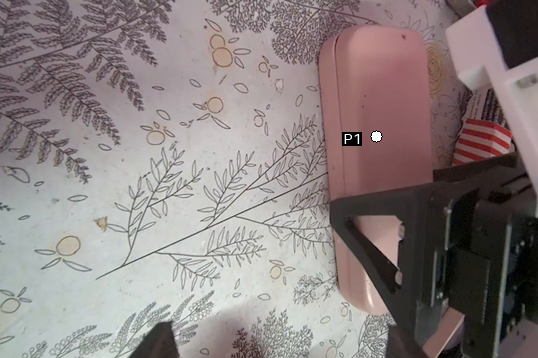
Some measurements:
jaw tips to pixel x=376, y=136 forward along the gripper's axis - 12.2 cm
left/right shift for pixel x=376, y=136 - right by 5.0 cm
